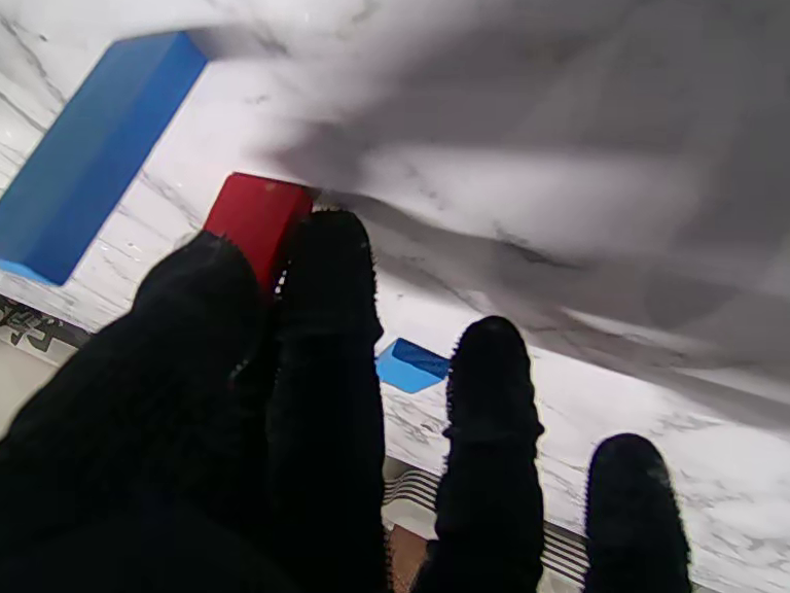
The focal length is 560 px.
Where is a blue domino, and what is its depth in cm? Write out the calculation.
Location: (75, 176)
Edge pixels: (11, 272), (170, 34)
Apparent size = √((170 - 11)² + (272 - 34)²) = 286 px
Actual size ≈ 4.3 cm
Depth = focal length × actual size / apparent size = 560 × 4.3 / 286 = 8.4 cm
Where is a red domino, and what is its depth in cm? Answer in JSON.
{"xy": [262, 205], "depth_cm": 12.0}
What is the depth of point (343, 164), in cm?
10.1
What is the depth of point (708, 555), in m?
0.312
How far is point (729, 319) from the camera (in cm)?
9.4
